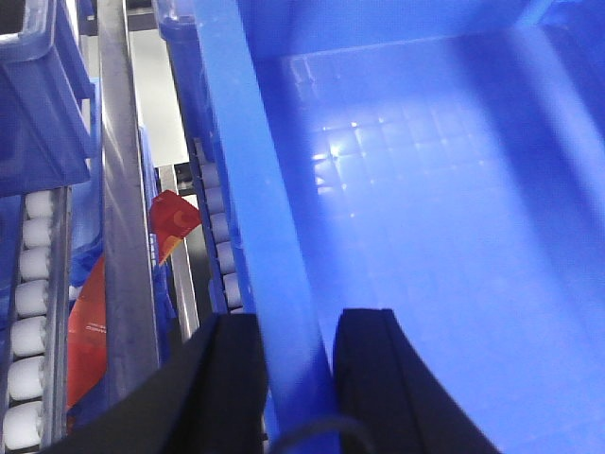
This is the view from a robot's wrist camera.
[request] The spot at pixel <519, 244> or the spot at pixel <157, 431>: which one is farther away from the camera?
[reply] spot at pixel <519, 244>
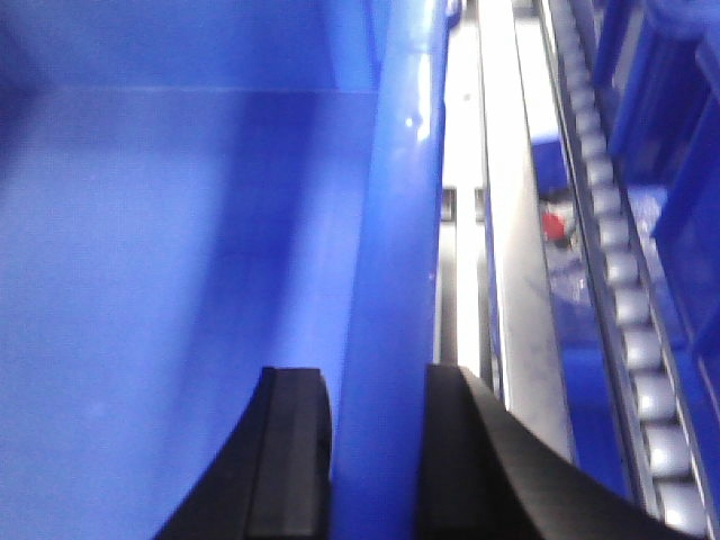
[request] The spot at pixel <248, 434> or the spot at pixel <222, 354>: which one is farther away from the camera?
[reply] spot at pixel <222, 354>
